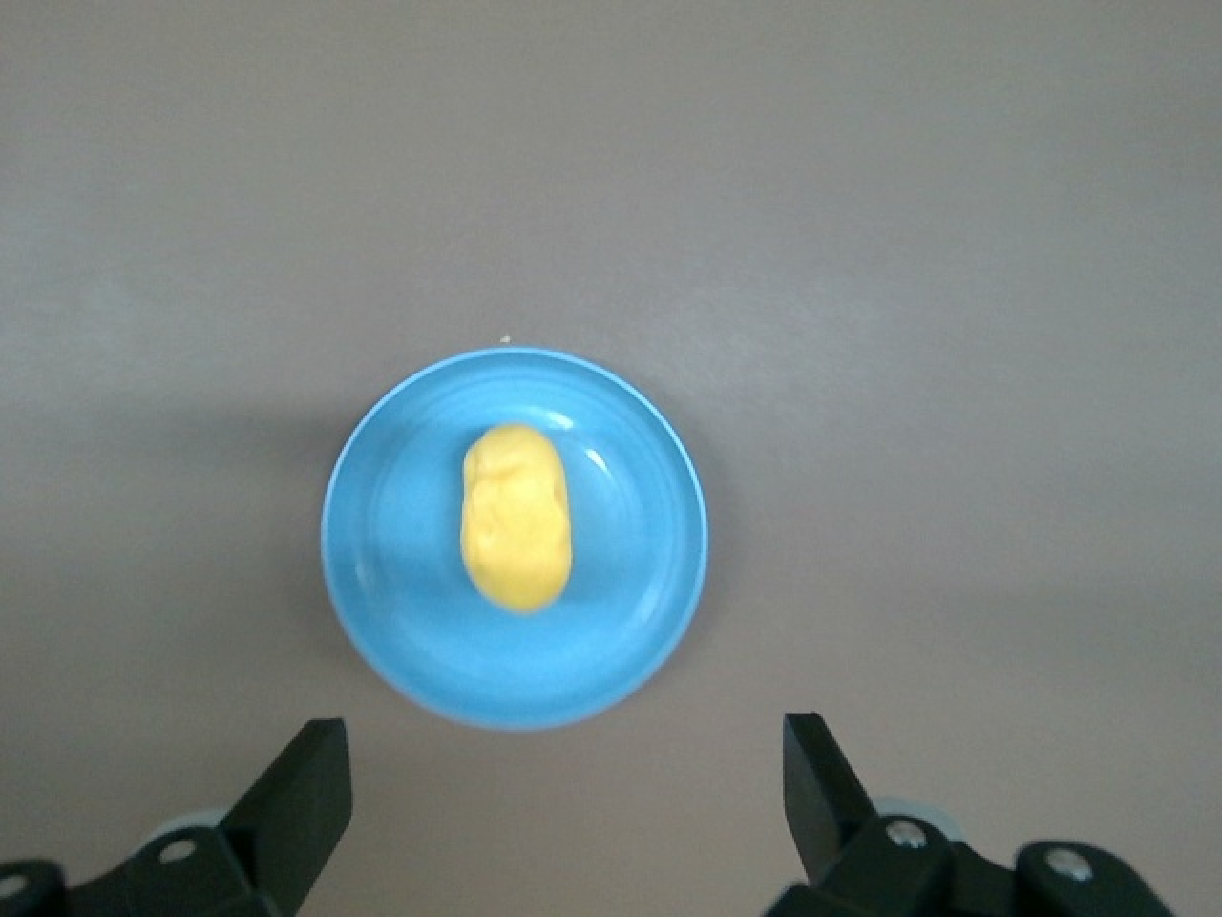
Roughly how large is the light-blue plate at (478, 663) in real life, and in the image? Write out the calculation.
Actual size ≈ 20.0 cm
Edge pixels: (323, 538), (707, 538)
Size in the image = 707 - 323 = 384 px
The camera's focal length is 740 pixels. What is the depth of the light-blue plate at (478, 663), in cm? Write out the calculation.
Distance = focal length × actual size / size in the image = 740 × 20.0 / 384 = 38.5 cm
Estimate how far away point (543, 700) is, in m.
0.396
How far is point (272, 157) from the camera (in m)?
0.384
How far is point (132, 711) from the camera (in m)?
0.407
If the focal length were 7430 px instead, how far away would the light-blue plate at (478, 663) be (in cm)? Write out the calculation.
Distance = focal length × actual size / size in the image = 7430 × 20.0 / 384 = 387.0 cm
